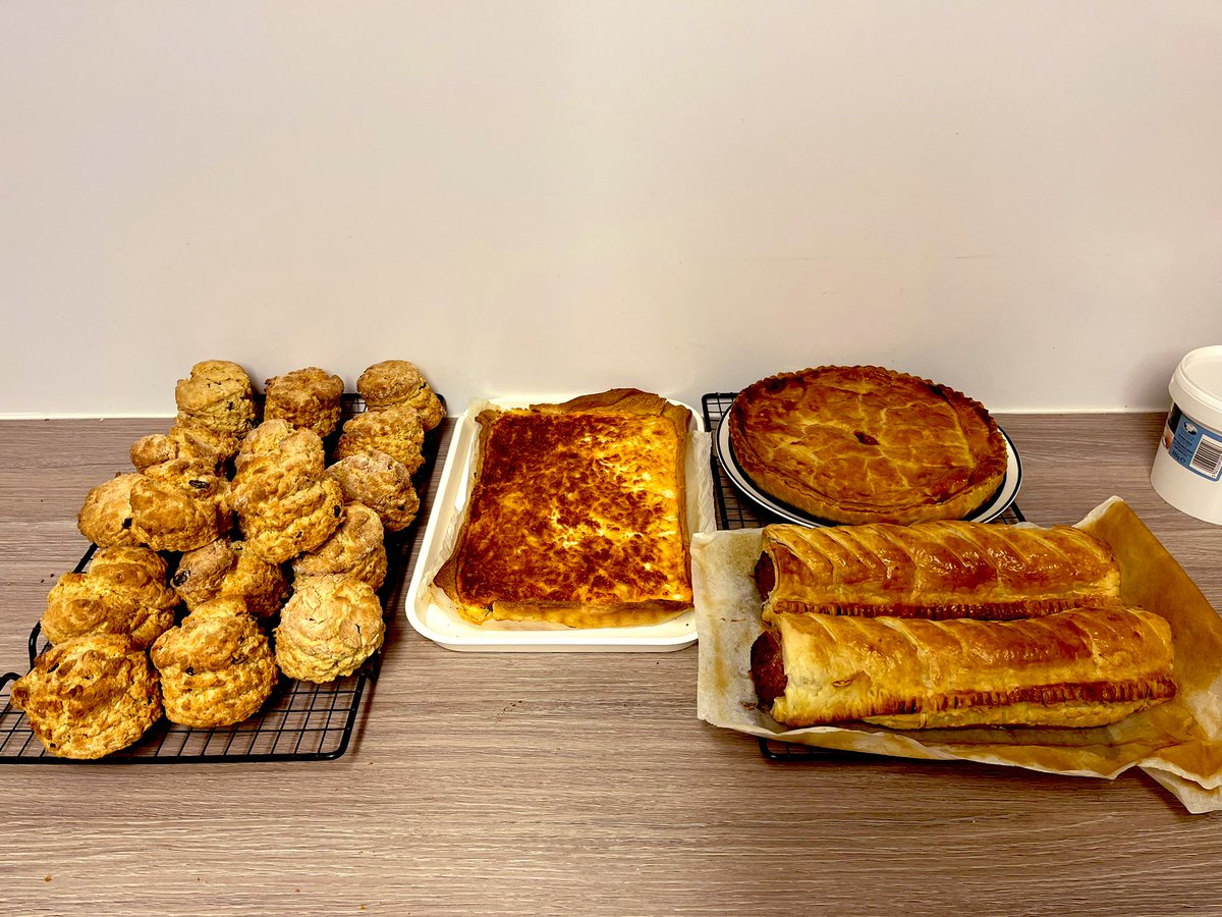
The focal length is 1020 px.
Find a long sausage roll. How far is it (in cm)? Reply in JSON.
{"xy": [964, 670], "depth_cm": 67.6}
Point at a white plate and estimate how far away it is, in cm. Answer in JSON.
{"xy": [517, 634], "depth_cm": 76.3}
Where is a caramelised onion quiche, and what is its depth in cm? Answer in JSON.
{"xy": [867, 444], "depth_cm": 85.8}
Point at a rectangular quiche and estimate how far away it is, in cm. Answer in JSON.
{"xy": [575, 514], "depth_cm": 83.3}
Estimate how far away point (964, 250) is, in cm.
89.5
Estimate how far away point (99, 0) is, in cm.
79.2
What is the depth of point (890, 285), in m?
0.92
